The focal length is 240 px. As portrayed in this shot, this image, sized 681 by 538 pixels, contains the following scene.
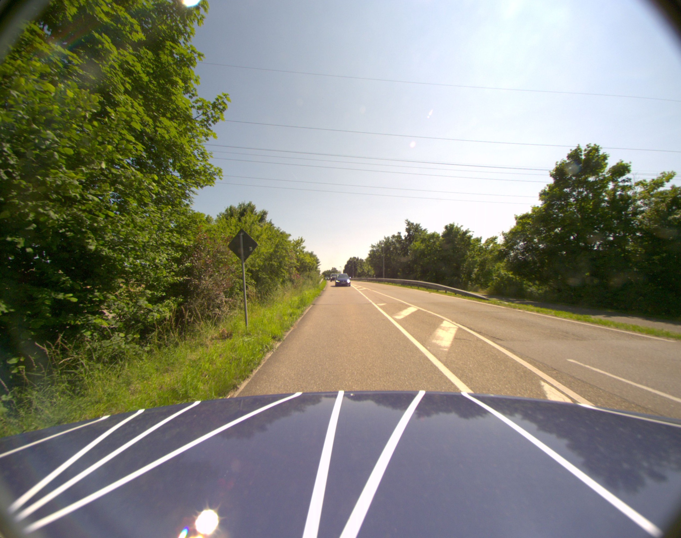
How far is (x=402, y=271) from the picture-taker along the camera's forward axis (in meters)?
44.0

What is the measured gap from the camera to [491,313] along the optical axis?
30.4 feet

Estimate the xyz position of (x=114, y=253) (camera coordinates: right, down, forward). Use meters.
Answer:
(-3.63, -0.29, 3.82)

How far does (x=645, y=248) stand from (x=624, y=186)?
4767 mm

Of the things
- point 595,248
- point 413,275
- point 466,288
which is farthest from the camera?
point 413,275

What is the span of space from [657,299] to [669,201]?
434 cm

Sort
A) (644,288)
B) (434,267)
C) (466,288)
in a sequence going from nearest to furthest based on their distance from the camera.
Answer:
(644,288) → (466,288) → (434,267)

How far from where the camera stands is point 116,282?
4086 millimetres

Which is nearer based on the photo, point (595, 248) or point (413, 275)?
point (595, 248)

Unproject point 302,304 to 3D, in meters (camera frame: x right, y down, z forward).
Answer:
(-1.69, 1.41, 10.32)

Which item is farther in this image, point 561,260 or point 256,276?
point 561,260

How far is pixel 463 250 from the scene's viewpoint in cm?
2838

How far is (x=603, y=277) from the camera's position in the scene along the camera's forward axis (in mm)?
12510

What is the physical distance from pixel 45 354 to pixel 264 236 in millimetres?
10327

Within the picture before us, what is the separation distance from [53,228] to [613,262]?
1882 cm

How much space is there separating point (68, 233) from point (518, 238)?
77.2ft

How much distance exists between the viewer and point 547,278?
57.7 ft

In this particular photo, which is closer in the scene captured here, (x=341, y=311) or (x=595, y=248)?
(x=341, y=311)

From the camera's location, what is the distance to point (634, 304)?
11.2 metres

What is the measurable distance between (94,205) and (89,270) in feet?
5.12

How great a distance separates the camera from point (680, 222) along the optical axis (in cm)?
900

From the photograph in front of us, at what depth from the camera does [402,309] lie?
10764mm

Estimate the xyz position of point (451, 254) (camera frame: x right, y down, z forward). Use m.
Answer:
(11.94, -1.83, 25.99)
